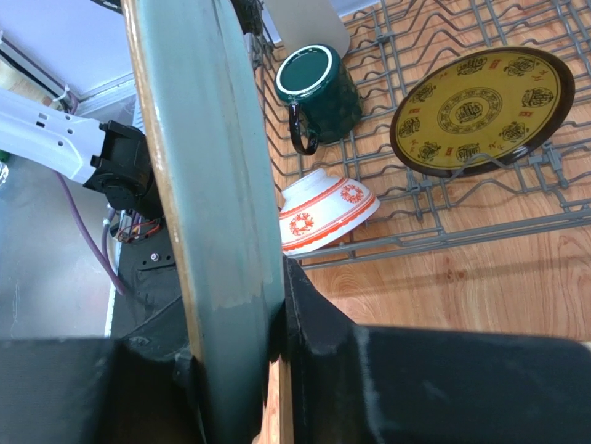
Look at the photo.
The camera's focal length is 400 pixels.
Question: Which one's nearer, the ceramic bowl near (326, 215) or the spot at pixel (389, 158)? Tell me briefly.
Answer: The ceramic bowl near (326, 215) is closest.

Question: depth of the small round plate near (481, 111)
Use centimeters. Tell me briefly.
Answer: The depth is 39.1 cm.

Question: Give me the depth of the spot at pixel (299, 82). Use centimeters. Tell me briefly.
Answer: Approximately 45.6 cm.

